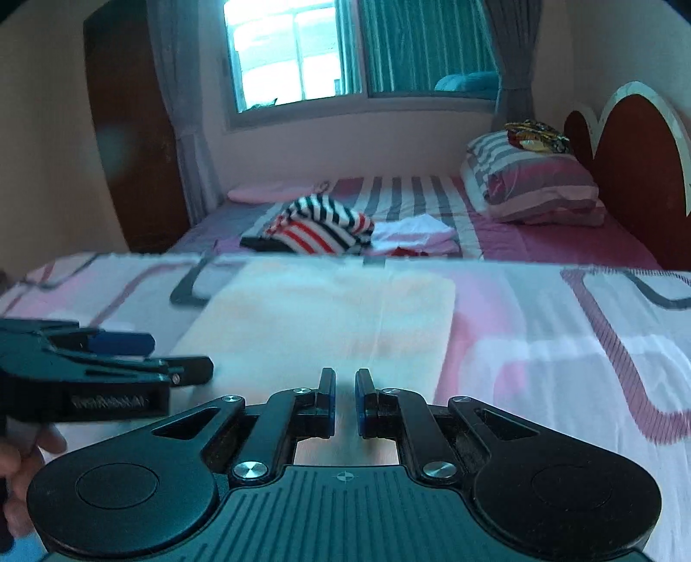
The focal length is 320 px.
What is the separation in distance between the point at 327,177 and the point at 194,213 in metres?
0.886

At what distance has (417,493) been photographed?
0.163 feet

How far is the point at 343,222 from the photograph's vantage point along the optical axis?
0.823 m

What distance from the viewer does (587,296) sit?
0.266m

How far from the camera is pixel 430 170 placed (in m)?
1.653

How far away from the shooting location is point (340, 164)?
5.648ft

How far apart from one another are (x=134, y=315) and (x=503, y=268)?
16.53 inches

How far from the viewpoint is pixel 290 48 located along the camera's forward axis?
1.520 metres

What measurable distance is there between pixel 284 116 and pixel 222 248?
109.6 centimetres

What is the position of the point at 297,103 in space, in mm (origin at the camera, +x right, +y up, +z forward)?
(-280, 1107, 1593)

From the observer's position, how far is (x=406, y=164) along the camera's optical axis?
166.2cm

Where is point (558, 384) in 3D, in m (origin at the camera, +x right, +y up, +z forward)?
(0.151, -0.062, 0.189)

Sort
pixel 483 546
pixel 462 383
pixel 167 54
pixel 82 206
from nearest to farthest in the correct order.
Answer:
pixel 483 546 < pixel 462 383 < pixel 167 54 < pixel 82 206

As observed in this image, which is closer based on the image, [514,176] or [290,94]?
[514,176]

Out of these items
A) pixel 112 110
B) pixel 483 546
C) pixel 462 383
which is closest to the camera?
pixel 483 546

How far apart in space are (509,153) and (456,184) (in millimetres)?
440

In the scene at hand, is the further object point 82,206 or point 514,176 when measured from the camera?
point 82,206

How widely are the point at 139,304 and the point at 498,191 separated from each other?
45.94 inches

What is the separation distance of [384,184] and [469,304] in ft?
4.704

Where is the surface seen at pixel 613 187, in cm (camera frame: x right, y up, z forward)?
(113.1, 46.8, 95.5)

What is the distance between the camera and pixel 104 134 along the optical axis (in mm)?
1735

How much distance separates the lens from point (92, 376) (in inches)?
4.22

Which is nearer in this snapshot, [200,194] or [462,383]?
[462,383]
